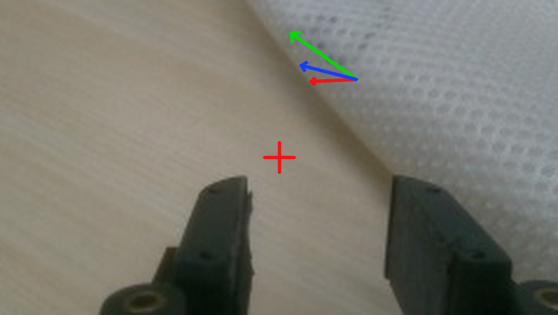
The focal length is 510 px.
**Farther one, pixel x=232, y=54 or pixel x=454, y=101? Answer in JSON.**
{"value": "pixel x=232, y=54"}

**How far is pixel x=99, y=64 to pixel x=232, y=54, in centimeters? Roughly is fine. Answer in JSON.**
{"value_cm": 5}

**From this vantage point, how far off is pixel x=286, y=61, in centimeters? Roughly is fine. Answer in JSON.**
{"value_cm": 17}

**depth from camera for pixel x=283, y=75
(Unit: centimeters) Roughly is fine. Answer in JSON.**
{"value_cm": 17}

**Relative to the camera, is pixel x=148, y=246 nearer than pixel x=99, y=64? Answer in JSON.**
{"value": true}

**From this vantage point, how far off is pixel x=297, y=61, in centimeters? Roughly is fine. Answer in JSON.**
{"value_cm": 16}

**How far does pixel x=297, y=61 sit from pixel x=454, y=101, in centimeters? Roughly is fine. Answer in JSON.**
{"value_cm": 5}

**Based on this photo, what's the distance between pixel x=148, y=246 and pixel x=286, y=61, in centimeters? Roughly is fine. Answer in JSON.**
{"value_cm": 7}

